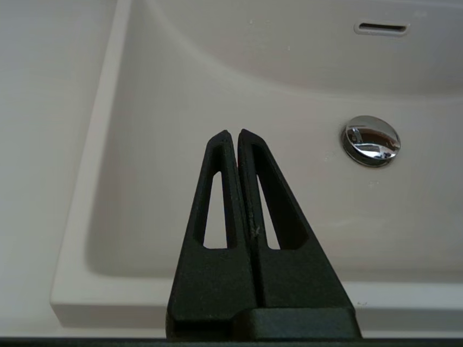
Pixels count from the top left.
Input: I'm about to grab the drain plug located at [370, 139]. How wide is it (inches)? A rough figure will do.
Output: 3 inches
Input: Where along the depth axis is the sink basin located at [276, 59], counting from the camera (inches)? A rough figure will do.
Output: 18 inches
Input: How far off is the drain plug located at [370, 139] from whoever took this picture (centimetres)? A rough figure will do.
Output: 43 centimetres
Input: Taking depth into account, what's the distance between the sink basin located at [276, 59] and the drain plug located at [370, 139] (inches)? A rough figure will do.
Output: 6 inches
